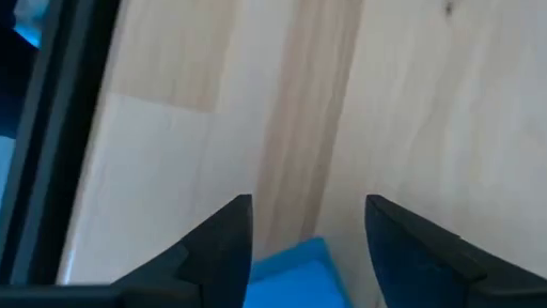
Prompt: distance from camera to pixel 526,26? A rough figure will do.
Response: Depth: 11 centimeters.

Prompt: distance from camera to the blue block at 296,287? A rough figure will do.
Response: Depth: 10 centimeters.

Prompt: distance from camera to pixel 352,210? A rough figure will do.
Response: Depth: 11 centimeters.

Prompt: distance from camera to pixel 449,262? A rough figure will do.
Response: Depth: 6 centimeters.

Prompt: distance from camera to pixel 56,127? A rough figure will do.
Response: Depth: 13 centimeters.

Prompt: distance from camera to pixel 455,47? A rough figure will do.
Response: Depth: 11 centimeters.

